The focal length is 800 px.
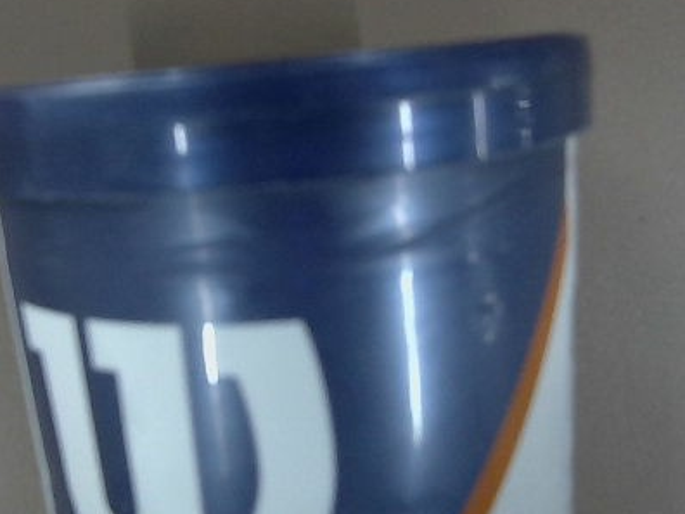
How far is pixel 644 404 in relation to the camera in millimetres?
172

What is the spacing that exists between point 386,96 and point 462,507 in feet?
0.183

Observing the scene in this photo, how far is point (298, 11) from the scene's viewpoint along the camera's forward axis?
0.143 m

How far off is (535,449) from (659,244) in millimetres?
59

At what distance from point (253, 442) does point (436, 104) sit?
5.1 cm

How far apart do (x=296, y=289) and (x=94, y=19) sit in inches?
2.86

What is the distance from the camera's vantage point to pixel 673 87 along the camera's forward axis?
6.19 inches

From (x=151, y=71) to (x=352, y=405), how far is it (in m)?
0.076

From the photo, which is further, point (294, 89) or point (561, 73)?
point (561, 73)

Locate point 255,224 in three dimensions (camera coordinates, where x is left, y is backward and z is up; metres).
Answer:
(0.010, -0.094, 0.004)

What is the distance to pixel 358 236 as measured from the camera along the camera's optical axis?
0.098 m

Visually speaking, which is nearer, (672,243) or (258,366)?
(258,366)

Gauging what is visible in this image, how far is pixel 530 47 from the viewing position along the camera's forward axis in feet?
0.449

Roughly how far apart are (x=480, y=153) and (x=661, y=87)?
61 millimetres

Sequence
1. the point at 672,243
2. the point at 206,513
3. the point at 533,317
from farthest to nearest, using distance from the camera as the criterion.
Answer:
the point at 672,243, the point at 533,317, the point at 206,513

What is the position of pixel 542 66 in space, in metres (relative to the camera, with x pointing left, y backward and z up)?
(-0.032, -0.133, 0.031)

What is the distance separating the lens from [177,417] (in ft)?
0.302

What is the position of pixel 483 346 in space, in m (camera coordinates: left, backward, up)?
(-0.019, -0.113, -0.013)

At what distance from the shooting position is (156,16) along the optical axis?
139 millimetres

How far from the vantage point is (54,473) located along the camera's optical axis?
105 mm

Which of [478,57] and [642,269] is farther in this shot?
[642,269]

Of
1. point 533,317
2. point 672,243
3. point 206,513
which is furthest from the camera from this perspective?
point 672,243

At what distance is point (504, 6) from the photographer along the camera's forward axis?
14.8cm
